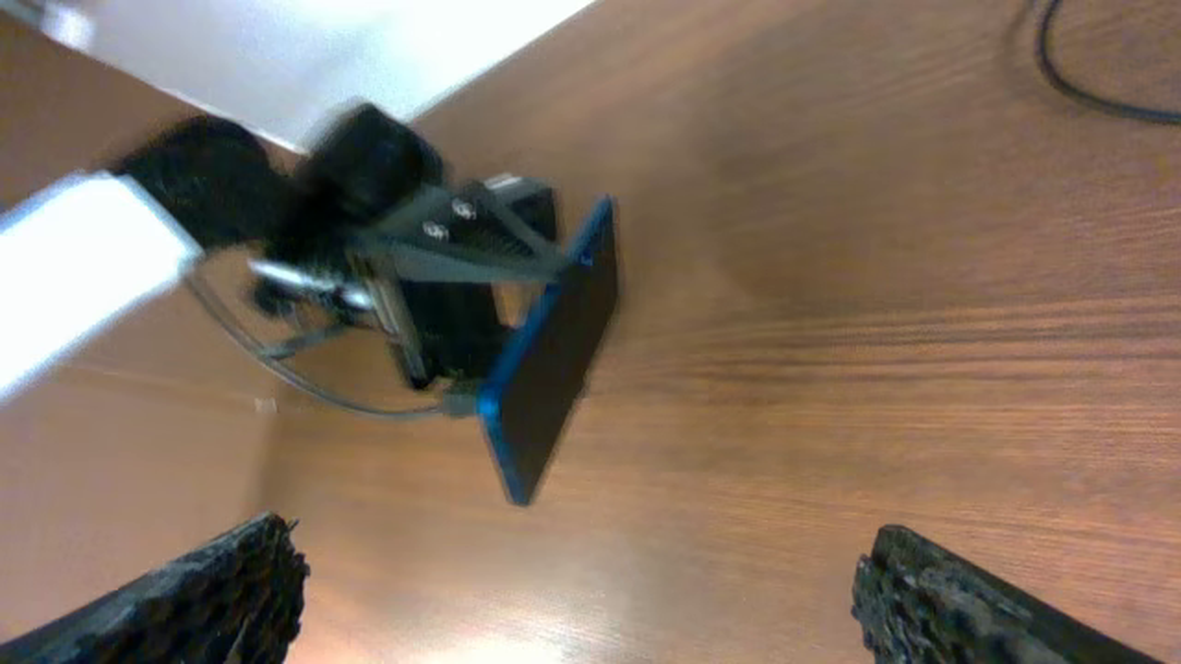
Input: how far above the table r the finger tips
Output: The tips are 25.8 cm up.
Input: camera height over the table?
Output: It's 33.2 cm up.
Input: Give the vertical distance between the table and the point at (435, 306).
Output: It's 16.8 cm up.
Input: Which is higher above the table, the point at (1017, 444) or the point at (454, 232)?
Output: It's the point at (454, 232).
